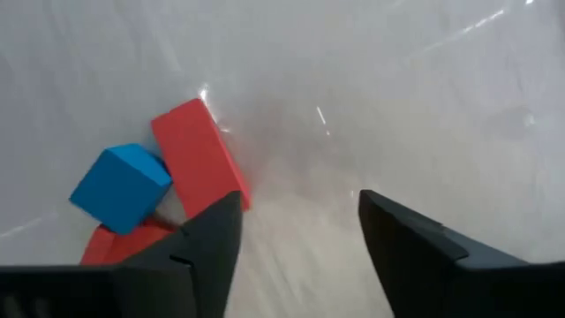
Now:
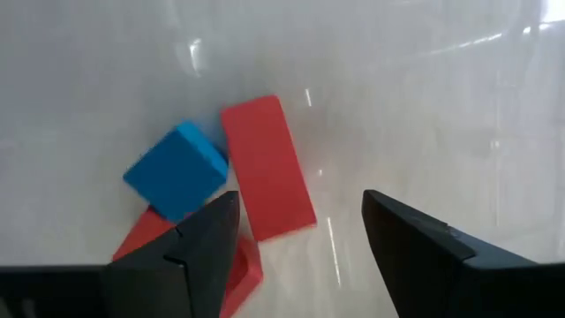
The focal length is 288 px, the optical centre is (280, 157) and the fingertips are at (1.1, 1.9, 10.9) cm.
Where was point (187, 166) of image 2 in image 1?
[124, 180]
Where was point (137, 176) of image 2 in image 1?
[81, 196]
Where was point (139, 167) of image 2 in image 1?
[81, 188]
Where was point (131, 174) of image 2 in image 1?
[75, 195]
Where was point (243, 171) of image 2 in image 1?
[178, 173]
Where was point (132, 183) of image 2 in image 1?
[78, 202]
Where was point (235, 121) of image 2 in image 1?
[164, 128]
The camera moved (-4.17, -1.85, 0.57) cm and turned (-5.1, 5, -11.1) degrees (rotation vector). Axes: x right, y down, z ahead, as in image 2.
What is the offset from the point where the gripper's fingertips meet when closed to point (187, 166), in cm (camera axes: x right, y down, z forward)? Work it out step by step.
In image 1: (124, 180)
Lens distortion: small
Without the rotation = (124, 180) rotated by (5.1, -5, 11.1) degrees = (91, 120)
Parallax in x = 91 - 187 = -96 px
Pixels from centre = 91 - 280 = -189 px
Depth = (focal length * move right - pixels from centre * move ahead) / parallax = (288 * (-4.17) - (-189) * 0.57) / (-96) = (-1200.96 - (-107.73)) / (-96) = -1093.23 / (-96) = 11.4 cm
Right of the camera = (x - centre x) * depth / focal length = (187 - 280) * 11.4 / 288 = -3.7 cm
Down from the camera = (y - centre y) * depth / focal length = (166 - 157) * 11.4 / 288 = 0.4 cm
Offset = (right, down, depth) - fingertips = (-3.7, 0.4, 11.4) - (1.1, 1.9, 10.9) = (-4.8, -1.5, 0.5) cm
If I closed now, would that point be between the fingertips? maybe
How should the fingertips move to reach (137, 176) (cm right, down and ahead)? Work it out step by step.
In image 1: (81, 196)
Lens distortion: small
Without the rotation = (81, 196) rotated by (5.1, -5, 11.1) degrees = (40, 128)
Parallax in x = 40 - 137 = -97 px
Pixels from centre = 40 - 280 = -240 px
Depth = (focal length * move right - pixels from centre * move ahead) / parallax = (288 * (-4.17) - (-240) * 0.57) / (-97) = (-1200.96 - (-136.8)) / (-97) = -1064.16 / (-97) = 11.0 cm
Right of the camera = (x - centre x) * depth / focal length = (137 - 280) * 11.0 / 288 = -5.5 cm
Down from the camera = (y - centre y) * depth / focal length = (176 - 157) * 11.0 / 288 = 0.7 cm
Offset = (right, down, depth) - fingertips = (-5.5, 0.7, 11.0) - (1.1, 1.9, 10.9) = (-6.6, -1.2, 0.1) cm
If I closed now, would that point be between the fingertips? no
